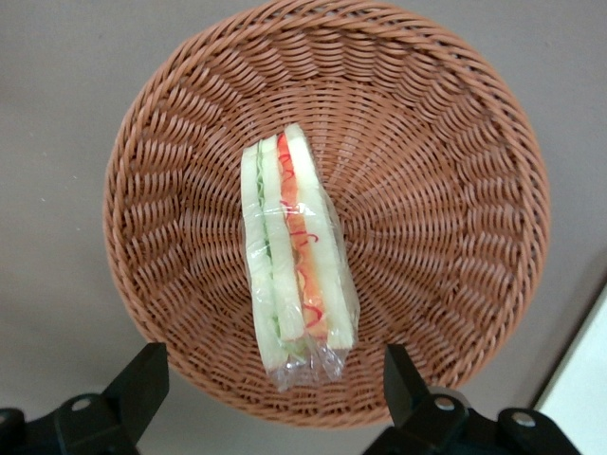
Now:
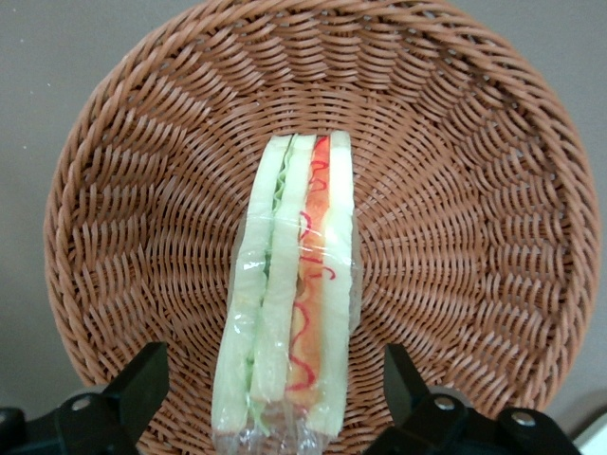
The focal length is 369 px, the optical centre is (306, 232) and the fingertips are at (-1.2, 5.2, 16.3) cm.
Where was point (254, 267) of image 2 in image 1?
[259, 253]
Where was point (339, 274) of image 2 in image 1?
[320, 236]
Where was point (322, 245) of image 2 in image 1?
[302, 219]
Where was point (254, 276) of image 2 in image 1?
[261, 259]
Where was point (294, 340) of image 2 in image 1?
[303, 293]
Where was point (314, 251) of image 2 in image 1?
[298, 226]
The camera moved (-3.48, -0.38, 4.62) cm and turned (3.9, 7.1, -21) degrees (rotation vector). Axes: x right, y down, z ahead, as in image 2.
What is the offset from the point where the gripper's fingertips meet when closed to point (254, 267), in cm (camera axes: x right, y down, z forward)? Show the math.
Match in image 1: (259, 253)
Lens distortion: small
With the camera's turn undone = (259, 253) rotated by (-3.9, -7.1, 21) degrees = (203, 251)
Shift in x = 203 − 254 = -51 px
Pixels from centre = 203 − 306 = -103 px
Depth = (focal length × move right − pixels from centre × move ahead) / shift = (369 × (-3.48) − (-103) × 4.62) / (-51) = (-1284.12 − (-475.86)) / (-51) = -808.26 / (-51) = 15.8 cm
Right of the camera = (x − centre x) × depth / focal length = (254 − 306) × 15.8 / 369 = -2.2 cm
Down from the camera = (y − centre y) × depth / focal length = (267 − 232) × 15.8 / 369 = 1.5 cm
Offset = (right, down, depth) − fingertips = (-2.2, 1.5, 15.8) − (-1.2, 5.2, 16.3) = (-1.0, -3.7, -0.5) cm
Is that point where the fingertips would close? no
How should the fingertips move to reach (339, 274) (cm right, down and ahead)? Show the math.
Match in image 1: (320, 236)
Lens distortion: small
With the camera's turn undone = (320, 236) rotated by (-3.9, -7.1, 21) degrees = (268, 257)
Shift in x = 268 − 339 = -71 px
Pixels from centre = 268 − 306 = -38 px
Depth = (focal length × move right − pixels from centre × move ahead) / shift = (369 × (-3.48) − (-38) × 4.62) / (-71) = (-1284.12 − (-175.56)) / (-71) = -1108.56 / (-71) = 15.6 cm
Right of the camera = (x − centre x) × depth / focal length = (339 − 306) × 15.6 / 369 = 1.4 cm
Down from the camera = (y − centre y) × depth / focal length = (274 − 232) × 15.6 / 369 = 1.8 cm
Offset = (right, down, depth) − fingertips = (1.4, 1.8, 15.6) − (-1.2, 5.2, 16.3) = (2.6, -3.4, -0.7) cm
Is that point where the fingertips would close? no
